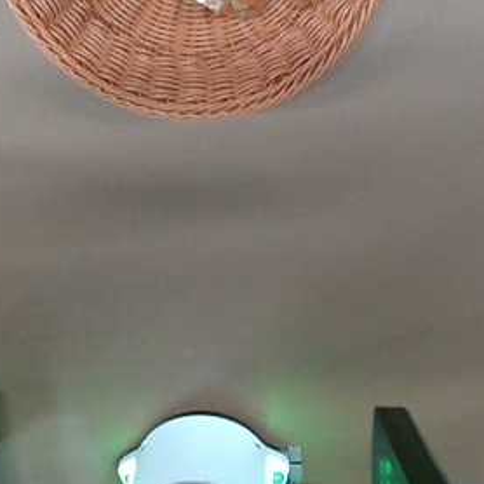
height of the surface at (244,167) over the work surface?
It's 0 millimeters up.

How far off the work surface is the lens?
It's 557 millimeters up.

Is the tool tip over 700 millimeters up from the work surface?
no

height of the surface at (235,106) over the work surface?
It's 55 millimeters up.

